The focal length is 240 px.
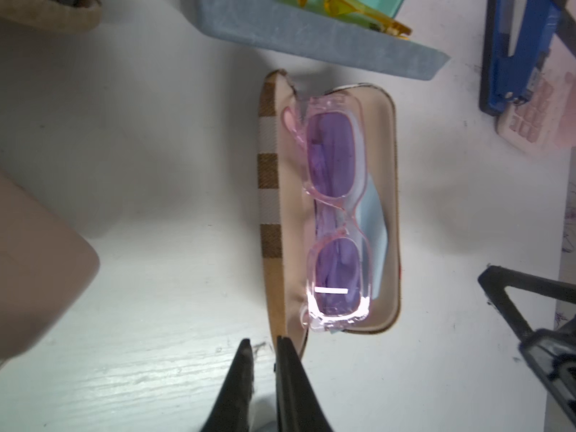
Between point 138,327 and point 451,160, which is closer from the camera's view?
point 138,327

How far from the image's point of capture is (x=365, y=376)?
22.5 cm

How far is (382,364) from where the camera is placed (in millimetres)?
234

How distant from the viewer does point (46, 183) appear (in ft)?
0.371

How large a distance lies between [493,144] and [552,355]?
21.9 centimetres

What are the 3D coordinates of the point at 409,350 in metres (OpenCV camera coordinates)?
(0.118, 0.124, 0.251)

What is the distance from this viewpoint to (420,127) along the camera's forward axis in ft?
0.801

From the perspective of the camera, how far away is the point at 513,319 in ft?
0.617

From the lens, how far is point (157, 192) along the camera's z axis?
0.138 metres

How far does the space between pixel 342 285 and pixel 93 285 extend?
14.7cm

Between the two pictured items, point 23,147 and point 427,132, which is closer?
point 23,147

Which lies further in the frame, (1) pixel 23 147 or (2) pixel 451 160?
(2) pixel 451 160

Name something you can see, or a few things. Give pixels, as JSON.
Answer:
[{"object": "pink glasses", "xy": [335, 213]}]

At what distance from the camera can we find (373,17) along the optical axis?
16.6cm

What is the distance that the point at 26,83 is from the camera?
0.108 metres

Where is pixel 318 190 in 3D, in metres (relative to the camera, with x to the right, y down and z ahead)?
(0.018, -0.015, 0.153)

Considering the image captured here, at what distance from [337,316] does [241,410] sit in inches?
4.32
